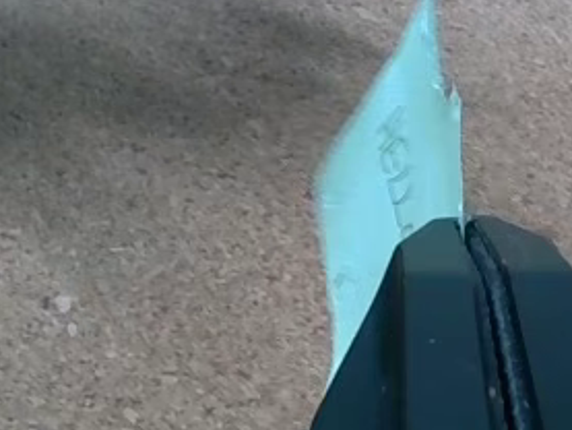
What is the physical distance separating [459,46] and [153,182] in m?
0.09

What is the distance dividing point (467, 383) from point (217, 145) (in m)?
0.14

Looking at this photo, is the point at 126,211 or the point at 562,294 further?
the point at 126,211

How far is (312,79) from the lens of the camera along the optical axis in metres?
0.21

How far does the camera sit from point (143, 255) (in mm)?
181

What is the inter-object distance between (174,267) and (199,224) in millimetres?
12

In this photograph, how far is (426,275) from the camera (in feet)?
0.25

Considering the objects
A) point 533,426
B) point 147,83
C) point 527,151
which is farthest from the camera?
point 147,83

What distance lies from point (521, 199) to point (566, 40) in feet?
0.18

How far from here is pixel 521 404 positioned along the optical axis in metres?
0.06

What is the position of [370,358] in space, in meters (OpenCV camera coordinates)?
(0.008, 0.013, 0.072)

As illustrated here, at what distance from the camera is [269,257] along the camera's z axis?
0.18 metres

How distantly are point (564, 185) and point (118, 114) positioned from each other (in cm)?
10.9

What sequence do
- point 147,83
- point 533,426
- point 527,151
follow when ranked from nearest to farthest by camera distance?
point 533,426
point 527,151
point 147,83

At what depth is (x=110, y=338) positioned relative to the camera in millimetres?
170

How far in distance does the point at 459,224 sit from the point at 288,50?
0.13 metres

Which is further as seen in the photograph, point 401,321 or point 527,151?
point 527,151

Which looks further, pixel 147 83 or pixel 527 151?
pixel 147 83

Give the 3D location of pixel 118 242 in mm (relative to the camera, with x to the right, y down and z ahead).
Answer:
(-36, 6, 184)

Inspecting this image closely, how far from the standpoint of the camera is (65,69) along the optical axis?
0.22m

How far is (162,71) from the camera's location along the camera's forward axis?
214mm

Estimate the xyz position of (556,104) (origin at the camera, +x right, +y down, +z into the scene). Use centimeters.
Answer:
(6.6, -2.7, 19.2)

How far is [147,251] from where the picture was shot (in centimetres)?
18.1
